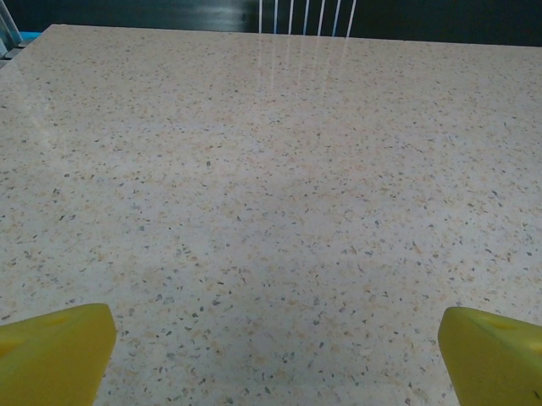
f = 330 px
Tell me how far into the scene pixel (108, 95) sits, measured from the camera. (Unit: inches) 12.0 inches
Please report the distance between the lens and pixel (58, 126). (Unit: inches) 10.6 inches
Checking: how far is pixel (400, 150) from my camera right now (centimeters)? 26.6 centimeters
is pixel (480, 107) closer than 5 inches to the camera no
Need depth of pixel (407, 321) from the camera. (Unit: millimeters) 172 millimeters
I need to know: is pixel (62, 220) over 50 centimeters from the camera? no
